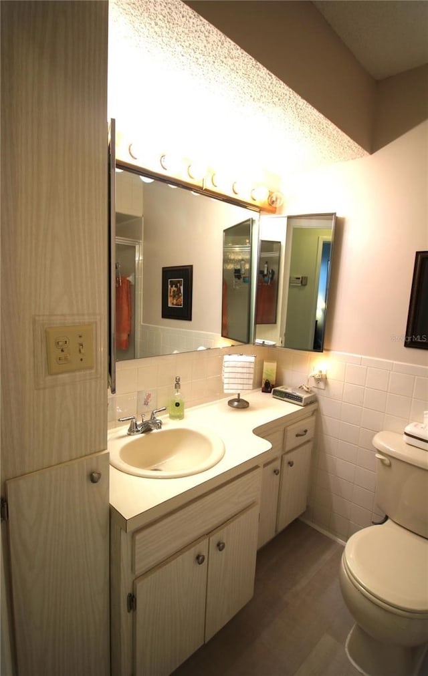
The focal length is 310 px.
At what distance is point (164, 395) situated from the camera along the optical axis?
1.57 meters

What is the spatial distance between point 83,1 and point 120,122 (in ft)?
1.90

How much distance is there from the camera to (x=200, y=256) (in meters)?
1.70

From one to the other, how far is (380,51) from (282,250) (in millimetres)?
984

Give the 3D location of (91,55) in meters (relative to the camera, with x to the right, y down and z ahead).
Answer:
(-0.29, -0.68, 0.73)

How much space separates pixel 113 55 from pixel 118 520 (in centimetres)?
146

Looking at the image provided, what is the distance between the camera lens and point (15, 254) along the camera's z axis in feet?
2.25

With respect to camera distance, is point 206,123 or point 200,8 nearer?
point 200,8

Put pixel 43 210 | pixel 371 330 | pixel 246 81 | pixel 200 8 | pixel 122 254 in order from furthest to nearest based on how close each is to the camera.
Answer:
1. pixel 371 330
2. pixel 122 254
3. pixel 246 81
4. pixel 200 8
5. pixel 43 210

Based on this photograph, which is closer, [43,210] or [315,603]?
[43,210]

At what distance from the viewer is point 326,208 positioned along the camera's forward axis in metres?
1.83

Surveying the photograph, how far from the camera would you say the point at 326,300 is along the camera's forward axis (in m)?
1.82

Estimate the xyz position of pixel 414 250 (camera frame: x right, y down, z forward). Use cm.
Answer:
(100, -43, 153)

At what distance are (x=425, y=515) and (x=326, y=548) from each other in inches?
28.2

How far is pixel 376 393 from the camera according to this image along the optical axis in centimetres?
169

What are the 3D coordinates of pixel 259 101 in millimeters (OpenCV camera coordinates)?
(180, -933, 1207)

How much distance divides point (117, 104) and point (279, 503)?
2.10 meters

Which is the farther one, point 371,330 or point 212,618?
point 371,330

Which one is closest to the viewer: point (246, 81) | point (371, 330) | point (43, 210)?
point (43, 210)

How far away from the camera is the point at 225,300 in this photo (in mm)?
1886

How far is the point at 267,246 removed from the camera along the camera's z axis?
6.45 feet

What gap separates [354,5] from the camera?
117 centimetres

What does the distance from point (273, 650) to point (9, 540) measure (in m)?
1.24
